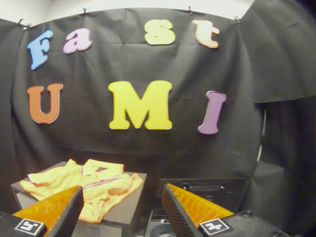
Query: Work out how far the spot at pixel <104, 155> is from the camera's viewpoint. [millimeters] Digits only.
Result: 911
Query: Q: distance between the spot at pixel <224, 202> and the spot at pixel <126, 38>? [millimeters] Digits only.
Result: 1127
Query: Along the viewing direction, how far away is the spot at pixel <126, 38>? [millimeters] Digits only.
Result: 864
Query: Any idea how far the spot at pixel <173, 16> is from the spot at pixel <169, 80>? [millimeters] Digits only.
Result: 591
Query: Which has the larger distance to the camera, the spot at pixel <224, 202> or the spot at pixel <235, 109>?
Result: spot at pixel <235, 109>
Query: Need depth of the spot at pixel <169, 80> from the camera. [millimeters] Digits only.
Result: 888
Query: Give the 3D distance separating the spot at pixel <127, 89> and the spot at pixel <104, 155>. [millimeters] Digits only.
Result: 482
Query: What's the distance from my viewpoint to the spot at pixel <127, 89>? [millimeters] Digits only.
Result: 864
